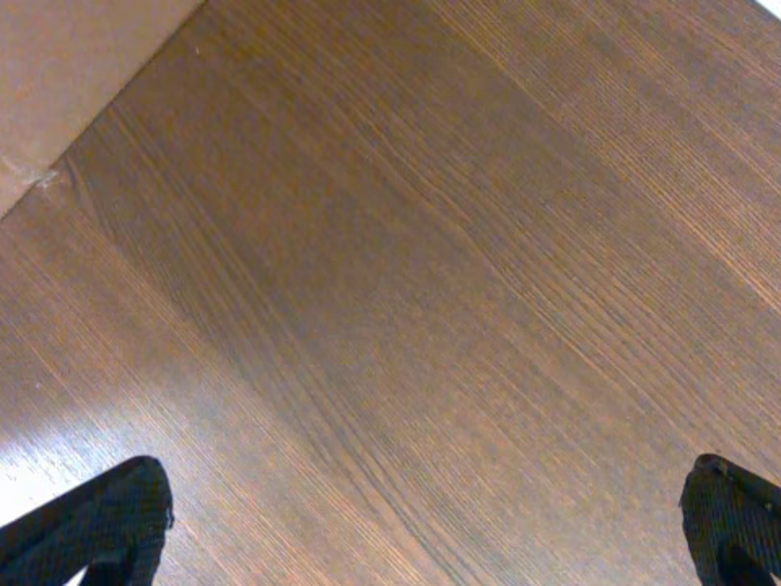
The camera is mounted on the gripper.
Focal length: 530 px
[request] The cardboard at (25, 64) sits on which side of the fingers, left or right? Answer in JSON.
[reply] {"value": "left"}
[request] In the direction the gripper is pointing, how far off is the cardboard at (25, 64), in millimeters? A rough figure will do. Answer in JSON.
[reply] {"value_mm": 291}
